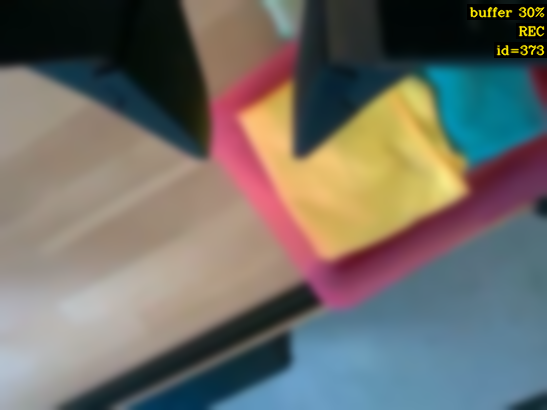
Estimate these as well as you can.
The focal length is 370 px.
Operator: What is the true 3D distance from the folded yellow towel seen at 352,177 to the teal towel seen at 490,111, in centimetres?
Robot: About 11.6 cm
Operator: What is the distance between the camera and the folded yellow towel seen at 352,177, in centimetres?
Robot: About 30.0 cm
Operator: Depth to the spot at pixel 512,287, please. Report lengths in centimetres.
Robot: About 123.1 cm
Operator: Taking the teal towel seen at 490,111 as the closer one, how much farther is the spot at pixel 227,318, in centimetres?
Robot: About 10.2 cm
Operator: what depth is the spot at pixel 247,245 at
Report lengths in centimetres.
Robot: About 35.2 cm
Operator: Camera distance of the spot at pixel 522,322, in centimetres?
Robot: About 126.2 cm
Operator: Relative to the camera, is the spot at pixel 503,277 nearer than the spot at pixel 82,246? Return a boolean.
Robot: False
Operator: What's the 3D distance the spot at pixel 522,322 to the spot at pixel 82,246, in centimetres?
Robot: About 144.4 cm
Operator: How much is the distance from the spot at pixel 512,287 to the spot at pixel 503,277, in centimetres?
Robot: About 5.3 cm
